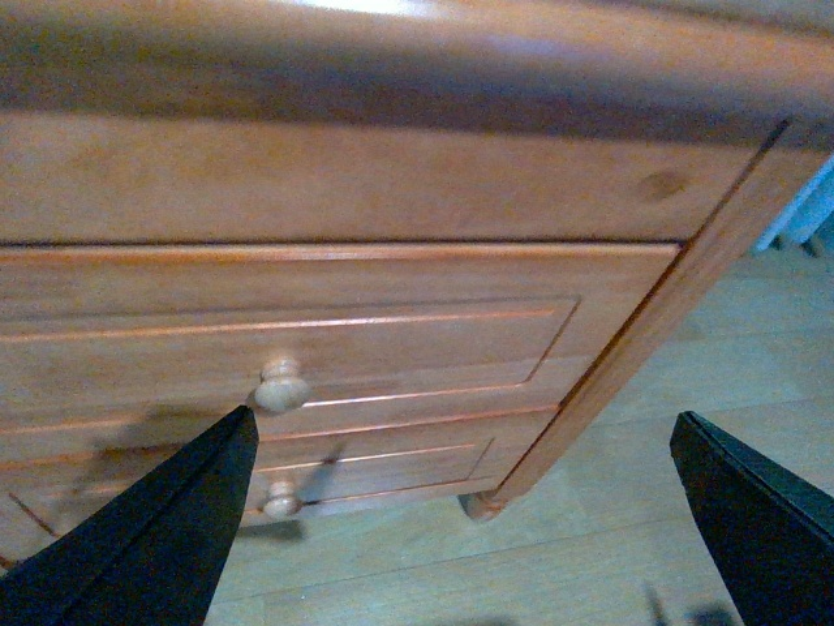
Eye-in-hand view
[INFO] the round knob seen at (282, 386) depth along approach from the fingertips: 95 mm.
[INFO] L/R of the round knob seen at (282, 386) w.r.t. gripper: Left.
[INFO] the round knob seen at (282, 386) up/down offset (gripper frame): Down: 62 mm.
